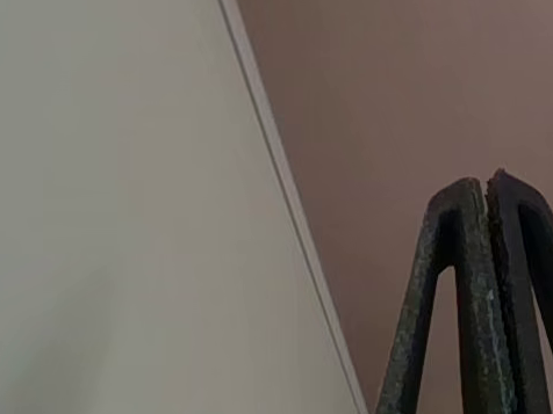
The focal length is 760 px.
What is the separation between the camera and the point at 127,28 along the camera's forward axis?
0.931 ft

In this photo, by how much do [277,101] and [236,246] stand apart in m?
0.192

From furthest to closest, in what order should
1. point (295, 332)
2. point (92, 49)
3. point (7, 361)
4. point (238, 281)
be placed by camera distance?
point (295, 332), point (238, 281), point (92, 49), point (7, 361)

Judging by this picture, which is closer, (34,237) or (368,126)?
(34,237)

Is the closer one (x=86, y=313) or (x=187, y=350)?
(x=86, y=313)

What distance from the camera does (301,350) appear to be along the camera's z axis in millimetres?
468

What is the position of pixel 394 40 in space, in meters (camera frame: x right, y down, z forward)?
(0.077, -0.108, 0.492)

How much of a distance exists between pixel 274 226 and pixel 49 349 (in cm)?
23.1

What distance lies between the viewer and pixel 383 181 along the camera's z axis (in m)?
0.570

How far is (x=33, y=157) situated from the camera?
22.0 centimetres

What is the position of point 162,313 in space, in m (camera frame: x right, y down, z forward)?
(-0.040, 0.039, 0.286)

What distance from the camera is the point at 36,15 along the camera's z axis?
0.229 m

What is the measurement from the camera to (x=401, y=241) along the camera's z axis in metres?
0.609

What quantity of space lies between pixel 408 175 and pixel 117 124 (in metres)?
0.331

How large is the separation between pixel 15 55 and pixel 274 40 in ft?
1.006

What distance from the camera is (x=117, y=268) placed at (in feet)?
0.844

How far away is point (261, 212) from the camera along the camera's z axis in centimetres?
41.7

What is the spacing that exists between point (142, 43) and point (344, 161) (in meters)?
0.288

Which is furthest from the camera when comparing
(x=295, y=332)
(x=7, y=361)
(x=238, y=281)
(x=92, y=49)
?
(x=295, y=332)

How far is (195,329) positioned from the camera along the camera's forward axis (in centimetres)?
31.3

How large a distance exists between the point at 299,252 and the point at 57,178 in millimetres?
268

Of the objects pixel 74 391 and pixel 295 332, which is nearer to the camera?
pixel 74 391

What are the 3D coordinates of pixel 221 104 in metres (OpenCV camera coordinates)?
(-0.024, -0.048, 0.371)
